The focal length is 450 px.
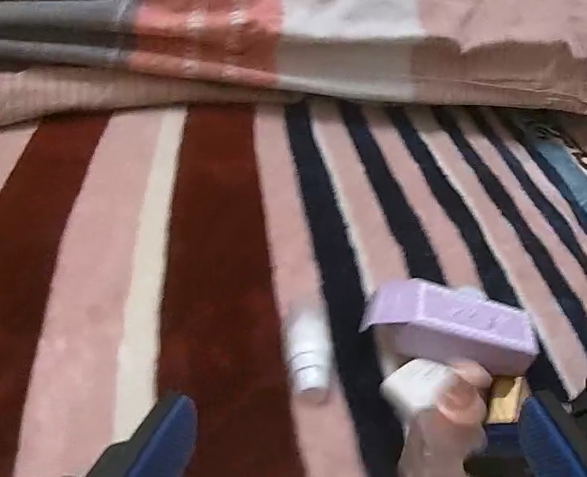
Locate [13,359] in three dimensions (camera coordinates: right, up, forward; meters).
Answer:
(-0.164, -0.064, 0.217)

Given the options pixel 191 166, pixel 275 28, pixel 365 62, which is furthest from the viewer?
pixel 365 62

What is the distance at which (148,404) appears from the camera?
0.218 m

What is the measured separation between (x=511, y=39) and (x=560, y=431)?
21.36 inches

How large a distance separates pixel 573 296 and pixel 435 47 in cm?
31.8

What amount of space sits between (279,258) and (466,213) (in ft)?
0.663

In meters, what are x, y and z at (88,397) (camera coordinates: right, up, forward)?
(-0.113, -0.081, 0.213)

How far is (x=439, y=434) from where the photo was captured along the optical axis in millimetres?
187

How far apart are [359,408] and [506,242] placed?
0.240 meters

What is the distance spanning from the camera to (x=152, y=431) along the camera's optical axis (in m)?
0.095

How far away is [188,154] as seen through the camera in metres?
0.393

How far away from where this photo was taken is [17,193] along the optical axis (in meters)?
0.311

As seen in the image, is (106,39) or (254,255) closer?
(254,255)

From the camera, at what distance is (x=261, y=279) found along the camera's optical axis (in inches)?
11.81

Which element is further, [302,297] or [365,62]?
[365,62]

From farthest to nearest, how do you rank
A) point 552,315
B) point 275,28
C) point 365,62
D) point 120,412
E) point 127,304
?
1. point 365,62
2. point 275,28
3. point 552,315
4. point 127,304
5. point 120,412

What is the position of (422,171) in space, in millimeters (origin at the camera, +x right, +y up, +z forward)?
(133, 72, 455)

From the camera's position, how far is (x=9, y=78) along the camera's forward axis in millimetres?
359

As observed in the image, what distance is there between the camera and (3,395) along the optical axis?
0.199m

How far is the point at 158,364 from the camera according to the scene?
238 millimetres

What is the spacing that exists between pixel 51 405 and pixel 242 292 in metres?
0.140

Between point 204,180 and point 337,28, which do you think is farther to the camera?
point 337,28

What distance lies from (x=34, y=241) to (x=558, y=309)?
417mm
